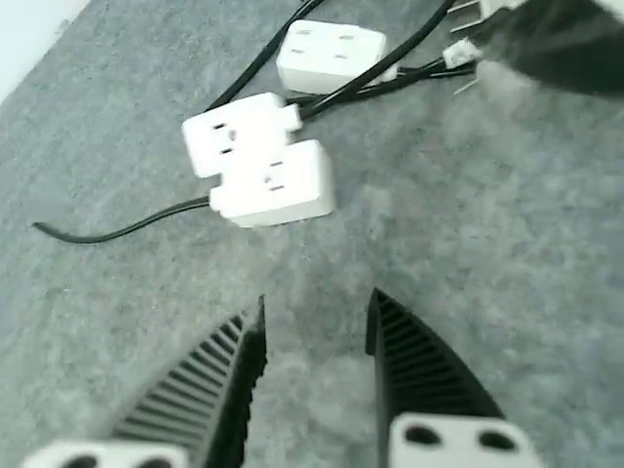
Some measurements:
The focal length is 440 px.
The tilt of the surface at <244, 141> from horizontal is 18°.
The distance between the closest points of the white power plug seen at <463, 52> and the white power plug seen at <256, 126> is 7.1 cm.
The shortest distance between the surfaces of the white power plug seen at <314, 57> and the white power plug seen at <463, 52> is 2.7 cm.
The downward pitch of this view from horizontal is 60°.
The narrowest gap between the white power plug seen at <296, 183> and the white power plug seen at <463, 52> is 6.9 cm.
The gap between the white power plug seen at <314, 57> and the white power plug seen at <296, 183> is 3.7 cm.
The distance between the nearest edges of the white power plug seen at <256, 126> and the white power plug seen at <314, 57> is 1.4 cm.
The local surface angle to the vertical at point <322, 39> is 80°.
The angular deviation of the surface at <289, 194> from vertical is 84°.
